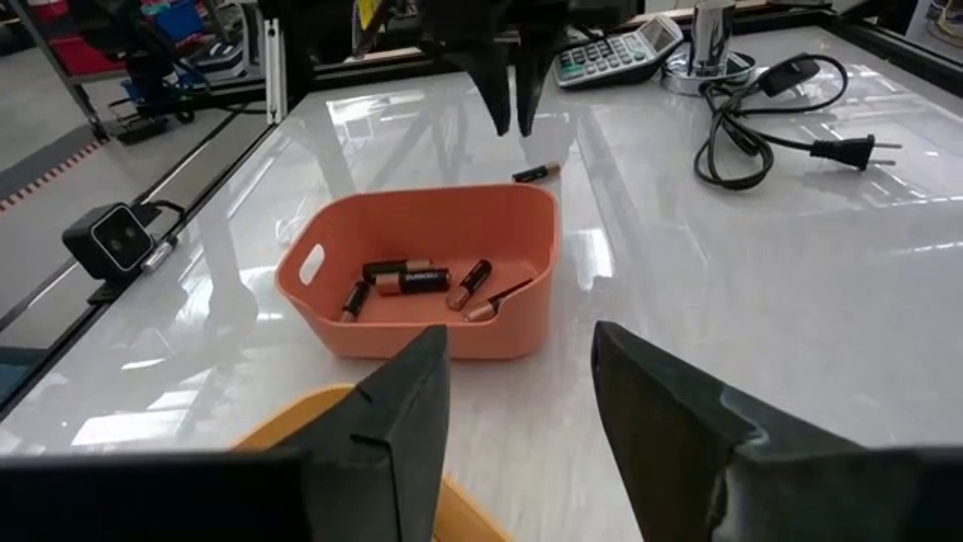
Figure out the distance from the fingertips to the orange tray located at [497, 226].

21.4 cm

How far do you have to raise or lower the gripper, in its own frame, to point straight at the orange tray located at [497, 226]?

2.9 cm down

